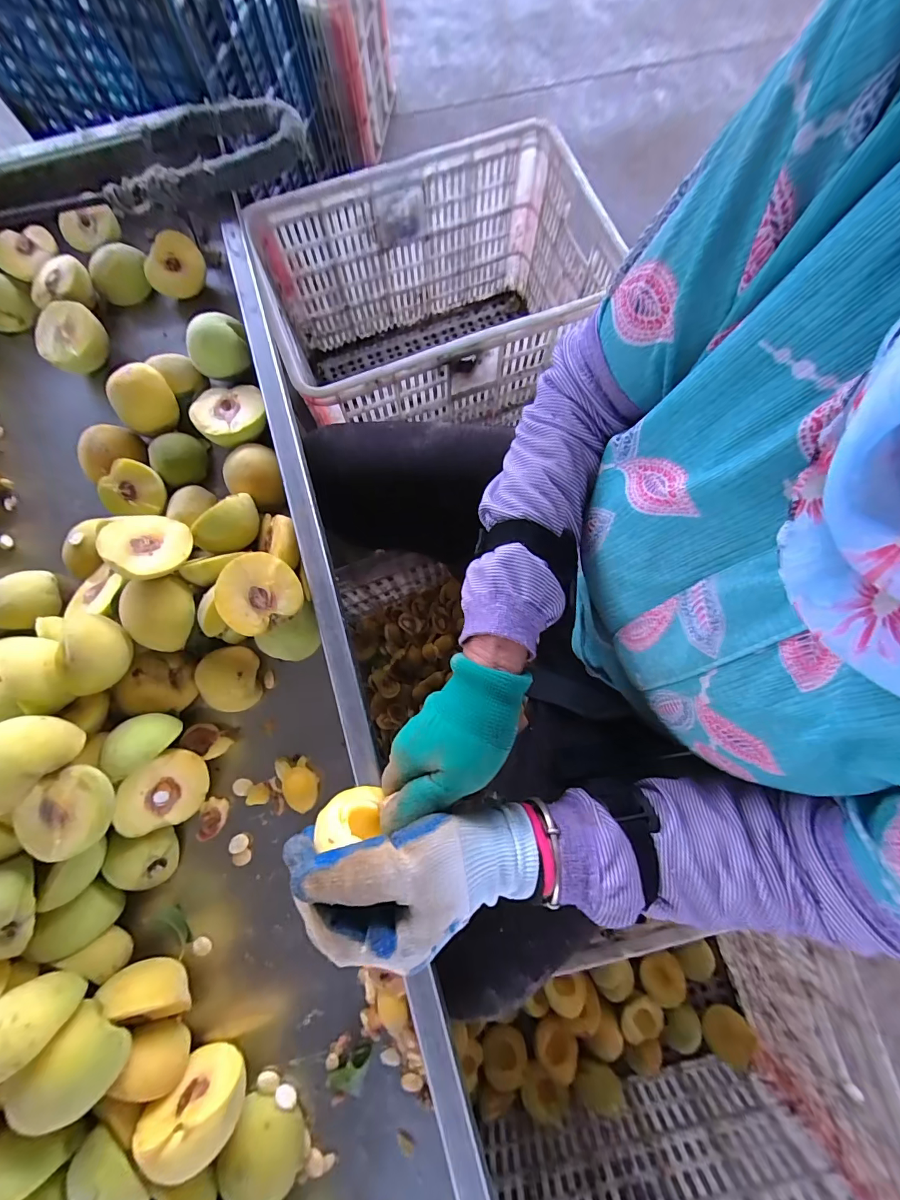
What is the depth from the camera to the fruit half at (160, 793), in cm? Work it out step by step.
Edge pixels: (111, 822), (208, 769)
True size across the view ≈ 9.2 cm
Apparent size = sqrt((208 - 111)^2 + (822 - 769)^2) = 111 px
Focal length ≈ 420 px
Depth = focal length * true size / apparent size = 420 * 9.2 / 111 = 34.8 cm
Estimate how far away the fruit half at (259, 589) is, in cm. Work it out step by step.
Edge pixels: (218, 614), (294, 571)
True size across the view ≈ 7.3 cm
Apparent size = sqrt((294 - 218)^2 + (614 - 571)^2) = 87 px
Depth = focal length * true size / apparent size = 420 * 7.3 / 87 = 35.2 cm
